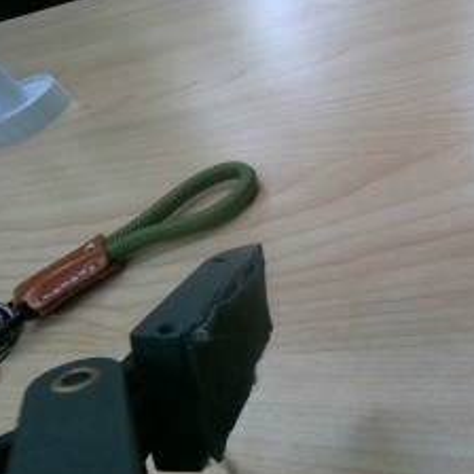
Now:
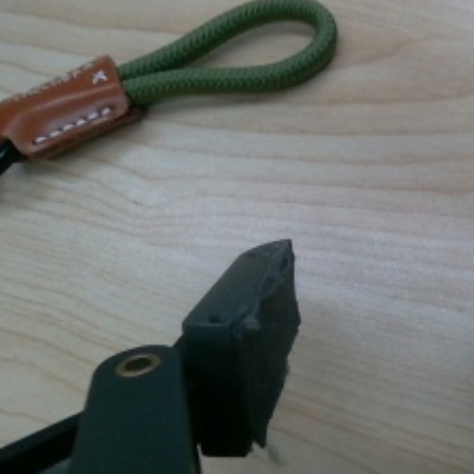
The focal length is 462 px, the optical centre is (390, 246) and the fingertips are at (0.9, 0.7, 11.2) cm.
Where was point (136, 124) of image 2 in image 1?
[116, 274]
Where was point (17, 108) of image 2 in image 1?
[35, 280]
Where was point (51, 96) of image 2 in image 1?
[58, 266]
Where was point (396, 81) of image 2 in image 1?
[301, 198]
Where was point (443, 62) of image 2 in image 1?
[336, 176]
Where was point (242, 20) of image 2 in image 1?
[190, 187]
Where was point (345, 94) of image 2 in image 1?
[264, 216]
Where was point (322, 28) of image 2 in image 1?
[243, 176]
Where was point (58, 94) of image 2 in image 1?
[62, 264]
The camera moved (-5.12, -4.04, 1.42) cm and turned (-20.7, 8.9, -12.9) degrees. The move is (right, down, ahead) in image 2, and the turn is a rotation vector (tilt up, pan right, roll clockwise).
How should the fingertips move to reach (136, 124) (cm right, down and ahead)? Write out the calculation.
Same point in image 1: (116, 274)
Lens distortion: small
Without the rotation = (116, 274) rotated by (20.7, -8.9, 12.9) degrees = (3, 11)
Disparity in x = 3 - 136 = -133 px
Pixels from centre = 3 - 390 = -387 px
Depth = (focal length · move right - pixels from centre · move ahead) / disparity = (462 · (-5.12) - (-387) · 1.42) / (-133) = (-2365.44 - (-549.54)) / (-133) = -1815.9 / (-133) = 13.7 cm
Right of the camera = (x - centre x) · depth / focal length = (136 - 390) · 13.7 / 462 = -7.5 cm
Down from the camera = (y - centre y) · depth / focal length = (124 - 246) · 13.7 / 462 = -3.6 cm
Offset = (right, down, depth) - fingertips = (-7.5, -3.6, 13.7) - (0.9, 0.7, 11.2) = (-8.4, -4.3, 2.5) cm
Between the fingers? no
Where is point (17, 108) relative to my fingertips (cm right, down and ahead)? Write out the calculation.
Same point in image 1: (35, 280)
Lens distortion: small
Without the rotation = (35, 280) rotated by (20.7, -8.9, 12.9) degrees = (-110, -10)
Disparity in x = -110 - 17 = -127 px
Pixels from centre = -110 - 390 = -500 px
Depth = (focal length · move right - pixels from centre · move ahead) / disparity = (462 · (-5.12) - (-500) · 1.42) / (-127) = (-2365.44 - (-710)) / (-127) = -1655.44 / (-127) = 13.0 cm
Right of the camera = (x - centre x) · depth / focal length = (17 - 390) · 13.0 / 462 = -10.5 cm
Down from the camera = (y - centre y) · depth / focal length = (108 - 246) · 13.0 / 462 = -3.9 cm
Offset = (right, down, depth) - fingertips = (-10.5, -3.9, 13.0) - (0.9, 0.7, 11.2) = (-11.4, -4.6, 1.8) cm
Between the fingers? no
